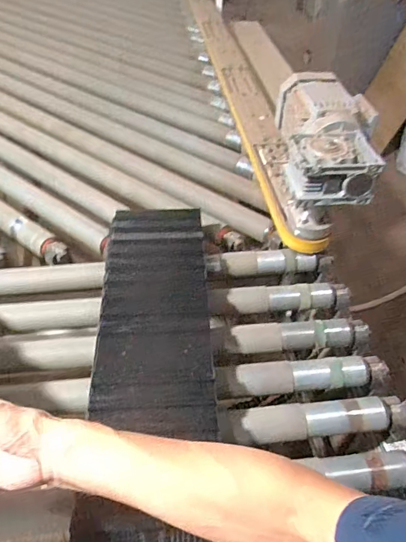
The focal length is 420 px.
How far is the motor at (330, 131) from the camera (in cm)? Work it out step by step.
Edge pixels: (330, 72), (330, 205)
Real span: about 26.4 cm
Span in the image = 205 - 72 = 133 px
Distance from the camera = focal length * real span / span in the image = 420 * 26.4 / 133 = 83.4 cm
